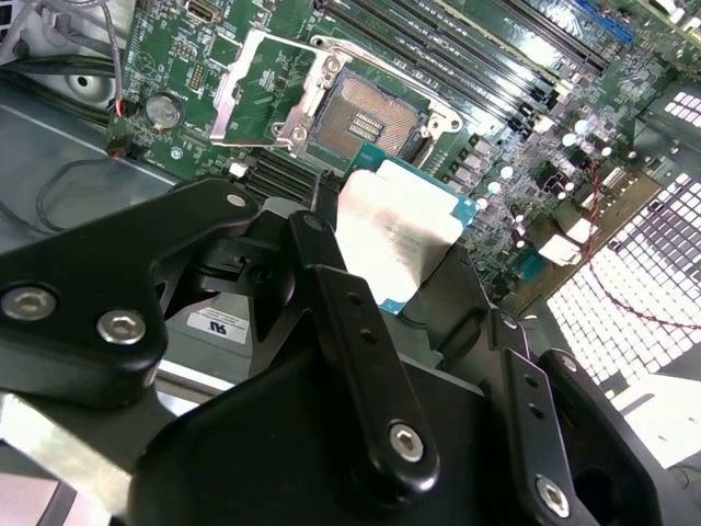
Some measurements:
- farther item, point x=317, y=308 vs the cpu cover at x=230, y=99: The cpu cover at x=230, y=99
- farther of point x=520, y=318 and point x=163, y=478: Point x=520, y=318
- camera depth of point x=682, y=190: 0.24 meters
